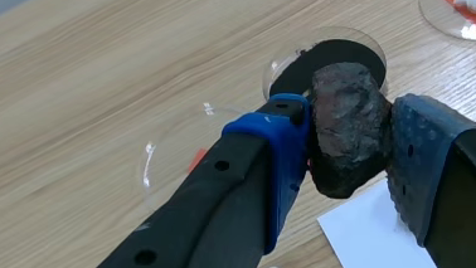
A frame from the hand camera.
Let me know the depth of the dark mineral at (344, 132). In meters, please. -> The dark mineral at (344, 132) sits about 0.121 m away.
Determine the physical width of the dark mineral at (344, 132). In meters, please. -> Something like 0.021 m.
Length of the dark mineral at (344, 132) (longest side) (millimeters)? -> 35 mm.
